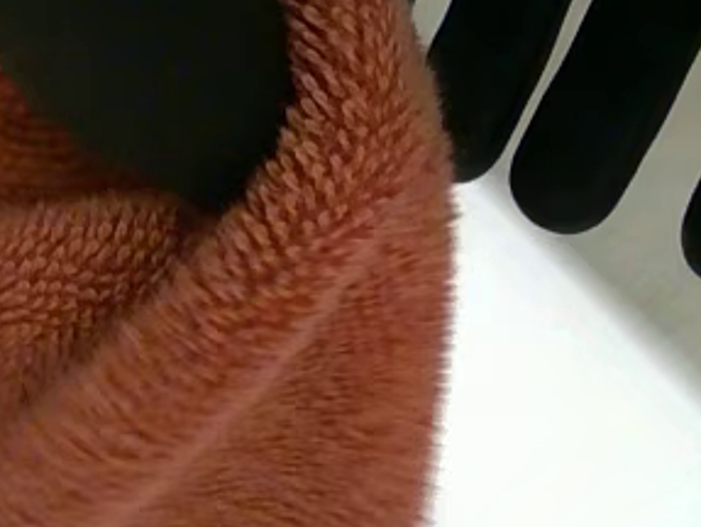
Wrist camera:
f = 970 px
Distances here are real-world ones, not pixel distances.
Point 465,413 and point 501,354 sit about 8.4 centimetres from each other.
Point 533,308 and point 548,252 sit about 11.9 centimetres from each other.
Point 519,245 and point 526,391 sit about 20.1 centimetres from each other.
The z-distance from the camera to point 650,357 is 66.0 centimetres.
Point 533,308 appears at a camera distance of 58.1 centimetres.
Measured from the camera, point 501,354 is 49.5 centimetres away.
